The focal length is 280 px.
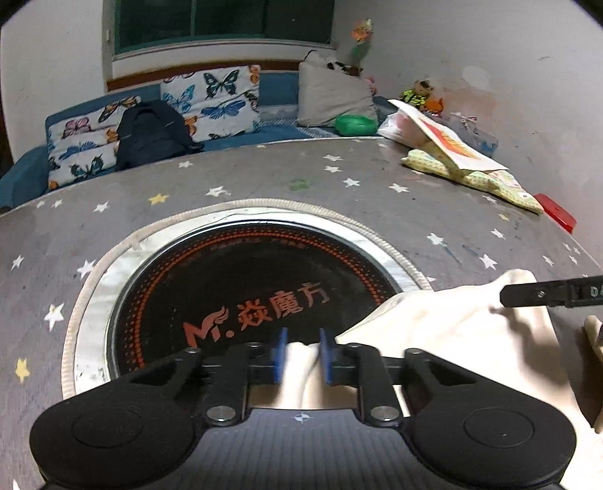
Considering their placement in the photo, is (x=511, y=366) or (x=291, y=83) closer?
(x=511, y=366)

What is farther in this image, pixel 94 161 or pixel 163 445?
pixel 94 161

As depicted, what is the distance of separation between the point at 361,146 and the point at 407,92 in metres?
1.632

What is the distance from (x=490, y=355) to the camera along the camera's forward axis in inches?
6.58

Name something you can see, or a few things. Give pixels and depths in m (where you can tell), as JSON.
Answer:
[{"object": "cream garment", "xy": [464, 332], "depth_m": 0.180}, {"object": "patterned cushion", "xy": [475, 177], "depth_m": 0.403}, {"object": "round black hotplate", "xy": [241, 294], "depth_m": 0.209}, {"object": "bench", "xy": [377, 196], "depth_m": 0.338}, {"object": "printed sheet", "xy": [449, 143]}]

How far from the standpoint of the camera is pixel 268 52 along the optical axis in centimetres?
186.6

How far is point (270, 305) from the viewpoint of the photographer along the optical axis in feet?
0.671

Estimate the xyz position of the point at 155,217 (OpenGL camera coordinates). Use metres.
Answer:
(-0.161, 0.051, -0.270)

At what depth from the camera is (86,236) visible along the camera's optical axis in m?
0.238

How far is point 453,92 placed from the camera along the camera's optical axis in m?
1.389

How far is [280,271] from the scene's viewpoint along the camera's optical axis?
232mm

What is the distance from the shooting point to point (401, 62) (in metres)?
1.631

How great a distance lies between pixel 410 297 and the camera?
0.191 metres

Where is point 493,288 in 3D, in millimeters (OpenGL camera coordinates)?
(168, -21, -207)

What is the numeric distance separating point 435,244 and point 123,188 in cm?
39.6

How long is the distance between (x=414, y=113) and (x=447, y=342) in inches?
18.61

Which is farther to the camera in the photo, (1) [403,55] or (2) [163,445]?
(1) [403,55]

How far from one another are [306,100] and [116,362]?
1.832 m
